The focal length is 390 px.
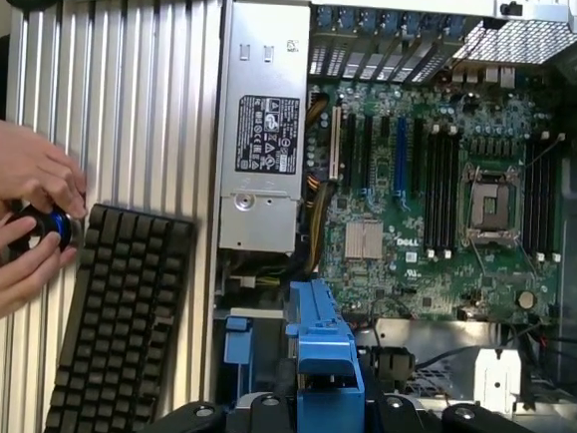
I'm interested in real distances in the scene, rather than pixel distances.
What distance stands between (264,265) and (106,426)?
27.7 centimetres

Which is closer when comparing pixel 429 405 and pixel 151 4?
pixel 429 405

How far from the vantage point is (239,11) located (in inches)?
13.01

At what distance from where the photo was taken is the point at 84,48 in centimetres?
49.7

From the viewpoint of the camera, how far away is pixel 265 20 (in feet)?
1.086

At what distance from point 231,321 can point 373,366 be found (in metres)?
0.167

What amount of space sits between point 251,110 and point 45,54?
1.131 ft

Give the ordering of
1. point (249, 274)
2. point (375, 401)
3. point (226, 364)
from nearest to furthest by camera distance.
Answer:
point (375, 401) → point (226, 364) → point (249, 274)

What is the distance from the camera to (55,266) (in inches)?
18.02

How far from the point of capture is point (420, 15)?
0.343m

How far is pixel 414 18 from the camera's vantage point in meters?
0.347

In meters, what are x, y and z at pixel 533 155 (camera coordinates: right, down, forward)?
(0.307, -0.077, 0.485)

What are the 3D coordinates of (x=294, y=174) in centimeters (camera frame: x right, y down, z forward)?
(0.5, -3.5, 33.0)

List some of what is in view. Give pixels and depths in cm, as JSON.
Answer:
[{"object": "motherboard", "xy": [432, 195], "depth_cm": 48.1}, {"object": "black keyboard", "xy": [124, 314], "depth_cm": 45.6}]

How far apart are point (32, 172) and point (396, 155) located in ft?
1.390

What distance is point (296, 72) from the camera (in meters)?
0.332

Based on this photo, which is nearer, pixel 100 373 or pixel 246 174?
pixel 246 174

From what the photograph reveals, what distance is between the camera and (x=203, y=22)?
49.7 centimetres
